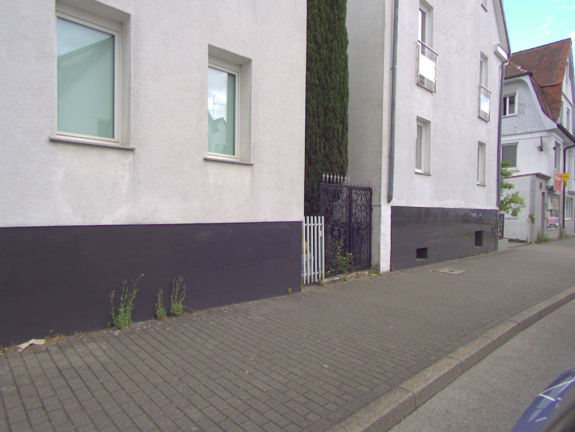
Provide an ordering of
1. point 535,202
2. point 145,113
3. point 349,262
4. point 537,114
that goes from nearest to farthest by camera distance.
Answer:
point 145,113
point 349,262
point 535,202
point 537,114

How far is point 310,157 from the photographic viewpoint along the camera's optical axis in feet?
24.9

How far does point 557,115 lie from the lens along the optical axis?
22.4 metres

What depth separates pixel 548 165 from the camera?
70.3 ft

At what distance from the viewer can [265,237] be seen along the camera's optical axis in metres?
5.59

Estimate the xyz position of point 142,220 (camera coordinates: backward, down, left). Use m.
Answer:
(-4.18, 0.05, 1.70)

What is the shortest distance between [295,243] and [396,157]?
402cm

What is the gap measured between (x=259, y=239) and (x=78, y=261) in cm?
256

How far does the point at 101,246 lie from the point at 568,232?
29.4 meters

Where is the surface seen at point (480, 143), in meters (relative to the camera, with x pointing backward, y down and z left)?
(-13.42, -2.43, -6.73)

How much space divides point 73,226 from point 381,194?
21.1 feet

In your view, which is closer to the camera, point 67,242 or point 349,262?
point 67,242

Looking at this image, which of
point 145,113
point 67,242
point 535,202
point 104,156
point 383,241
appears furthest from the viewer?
point 535,202

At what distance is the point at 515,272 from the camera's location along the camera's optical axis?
9393 mm

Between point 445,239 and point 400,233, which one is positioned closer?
point 400,233

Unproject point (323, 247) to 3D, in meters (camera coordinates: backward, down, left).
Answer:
(-6.93, 0.57, -0.66)

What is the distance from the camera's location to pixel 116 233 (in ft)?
12.9

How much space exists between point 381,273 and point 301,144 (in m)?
3.17

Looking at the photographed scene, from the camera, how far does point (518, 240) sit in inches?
771

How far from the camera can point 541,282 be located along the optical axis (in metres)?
8.13

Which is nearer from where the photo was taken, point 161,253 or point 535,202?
point 161,253

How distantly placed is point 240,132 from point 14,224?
3218 millimetres

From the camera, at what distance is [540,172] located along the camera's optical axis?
19.5 m
